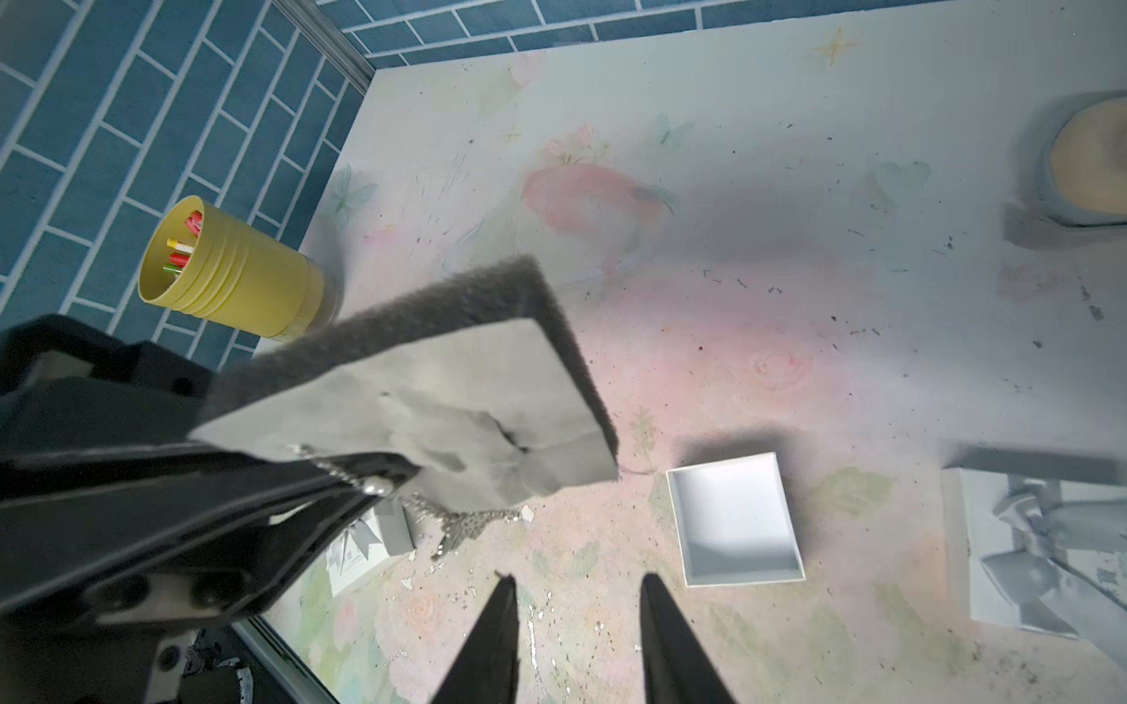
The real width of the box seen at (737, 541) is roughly 7.7 cm.
